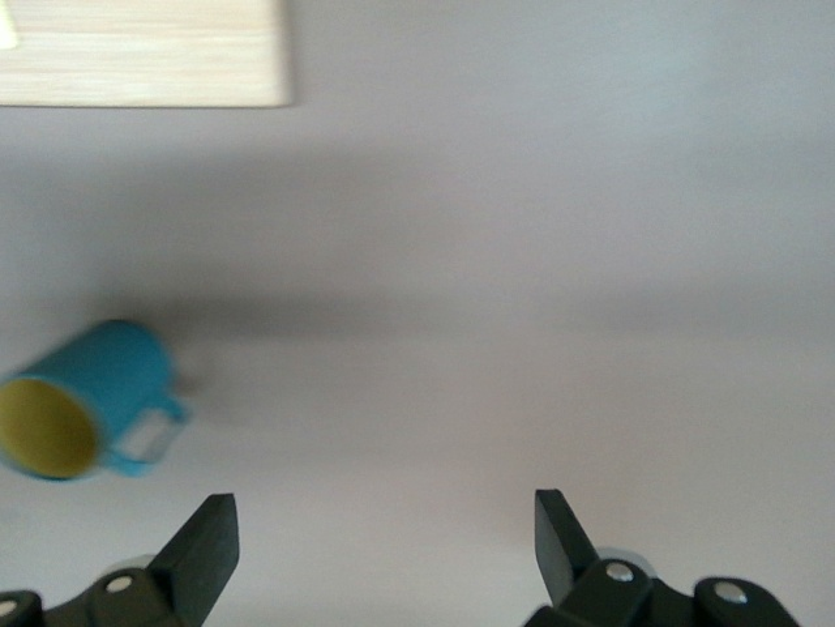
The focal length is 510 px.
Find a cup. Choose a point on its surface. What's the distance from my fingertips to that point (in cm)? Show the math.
Where the fingertips would meet: at (387, 499), depth ~ 16.4 cm
Cup: at (45, 397), depth ~ 33.6 cm
Ahead = object depth - fingertip depth = 33.6 - 16.4 = 17.2 cm
Right of the fingertips ~ -24.2 cm
Down from the fingertips ~ -0.5 cm
Total distance = sqrt(ahead**2 + right**2 + down**2) = sqrt(17.2**2 + (-24.2)**2 + (-0.5)**2) = 29.7 cm
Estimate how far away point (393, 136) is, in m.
0.336
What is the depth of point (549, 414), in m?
0.408
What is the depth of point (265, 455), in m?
0.429
